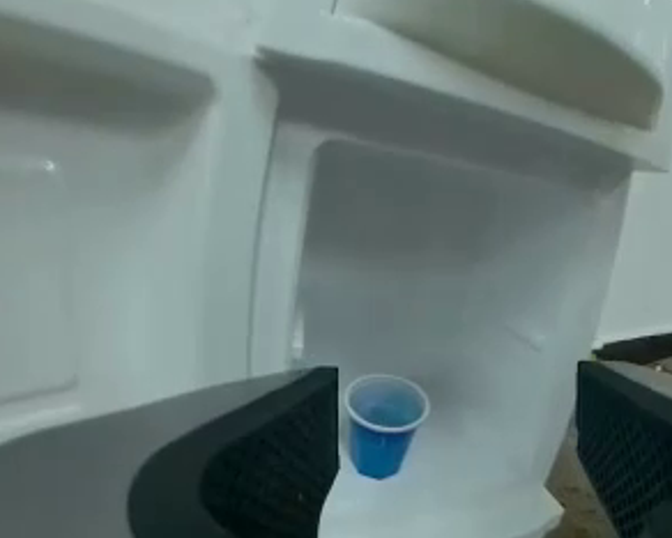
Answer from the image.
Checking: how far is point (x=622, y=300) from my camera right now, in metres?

Roughly 0.564 metres.

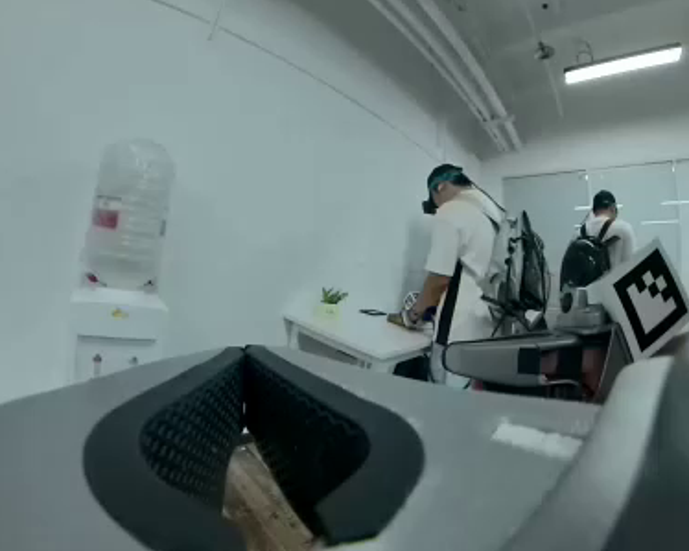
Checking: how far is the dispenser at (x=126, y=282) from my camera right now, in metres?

Roughly 0.707 metres.

